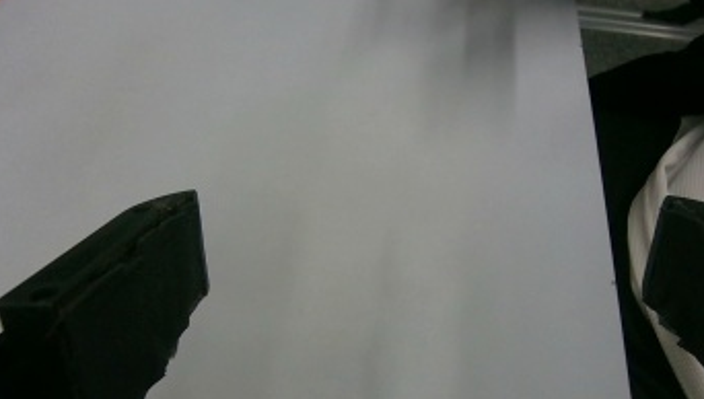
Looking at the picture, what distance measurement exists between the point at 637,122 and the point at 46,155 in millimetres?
466

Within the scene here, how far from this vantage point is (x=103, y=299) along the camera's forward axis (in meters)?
0.064

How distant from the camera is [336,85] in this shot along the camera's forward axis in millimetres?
339

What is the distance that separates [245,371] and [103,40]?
29.6 cm

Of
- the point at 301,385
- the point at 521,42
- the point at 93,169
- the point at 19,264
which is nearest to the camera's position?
the point at 301,385

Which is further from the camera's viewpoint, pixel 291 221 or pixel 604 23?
pixel 604 23

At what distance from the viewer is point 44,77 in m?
0.355

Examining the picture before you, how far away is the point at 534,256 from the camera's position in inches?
10.42

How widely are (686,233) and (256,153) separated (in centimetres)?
27.0

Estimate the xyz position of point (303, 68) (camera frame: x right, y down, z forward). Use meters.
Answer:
(-0.037, -0.102, 0.348)

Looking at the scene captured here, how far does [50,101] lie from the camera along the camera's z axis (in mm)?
342

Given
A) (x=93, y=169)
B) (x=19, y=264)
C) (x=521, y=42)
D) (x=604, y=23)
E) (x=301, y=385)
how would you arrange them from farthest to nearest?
1. (x=604, y=23)
2. (x=521, y=42)
3. (x=93, y=169)
4. (x=19, y=264)
5. (x=301, y=385)

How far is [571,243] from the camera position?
0.878ft

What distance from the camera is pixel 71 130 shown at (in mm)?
328

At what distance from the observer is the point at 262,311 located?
10.11 inches

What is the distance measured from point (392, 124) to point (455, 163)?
0.054 m

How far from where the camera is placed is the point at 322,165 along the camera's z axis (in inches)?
11.96

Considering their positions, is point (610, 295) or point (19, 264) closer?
point (610, 295)

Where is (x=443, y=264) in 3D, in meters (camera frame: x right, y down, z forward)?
(0.055, 0.039, 0.265)

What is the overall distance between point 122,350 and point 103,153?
289 mm

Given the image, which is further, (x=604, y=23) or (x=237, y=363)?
(x=604, y=23)

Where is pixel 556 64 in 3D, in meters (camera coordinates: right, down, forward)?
(0.162, -0.107, 0.341)
